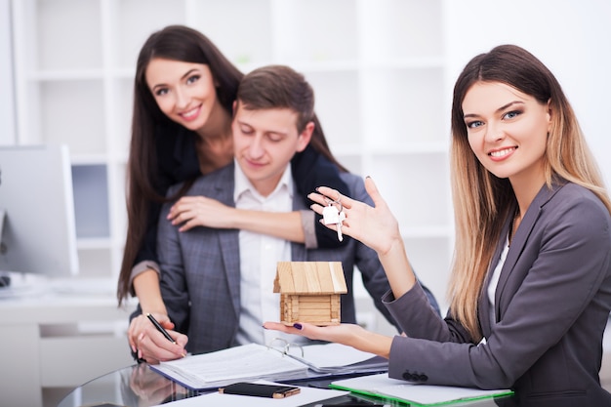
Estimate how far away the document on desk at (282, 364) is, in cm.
230.8
